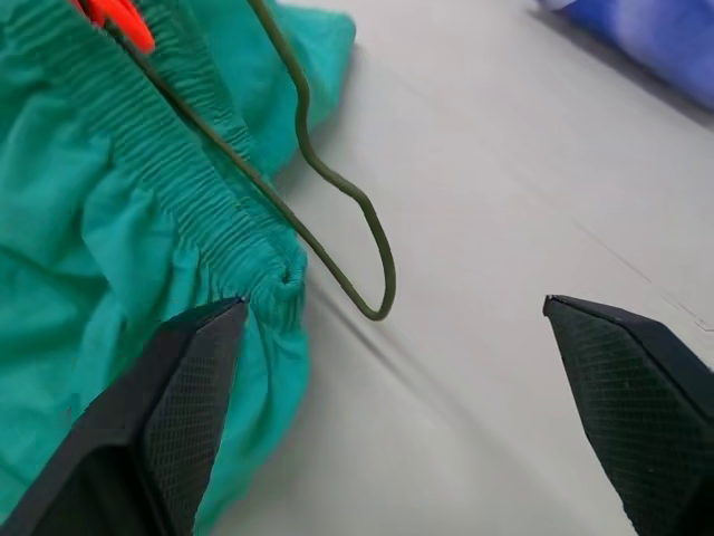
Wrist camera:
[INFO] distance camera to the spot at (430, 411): 19.9 cm
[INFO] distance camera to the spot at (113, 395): 6.4 cm
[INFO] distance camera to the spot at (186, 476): 6.9 cm
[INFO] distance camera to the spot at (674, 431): 6.3 cm
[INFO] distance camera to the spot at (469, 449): 19.0 cm
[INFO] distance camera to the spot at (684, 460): 6.1 cm
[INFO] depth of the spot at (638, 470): 7.0 cm
